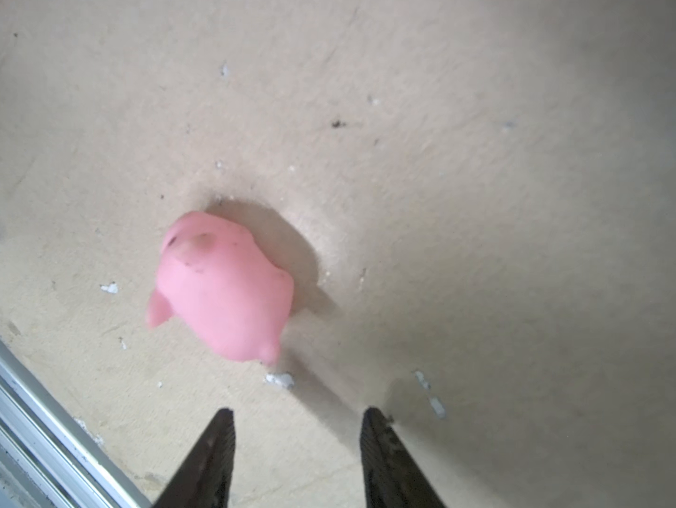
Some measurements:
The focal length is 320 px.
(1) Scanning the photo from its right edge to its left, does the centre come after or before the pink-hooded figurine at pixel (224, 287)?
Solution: Before
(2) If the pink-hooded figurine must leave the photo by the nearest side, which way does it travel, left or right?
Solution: Left
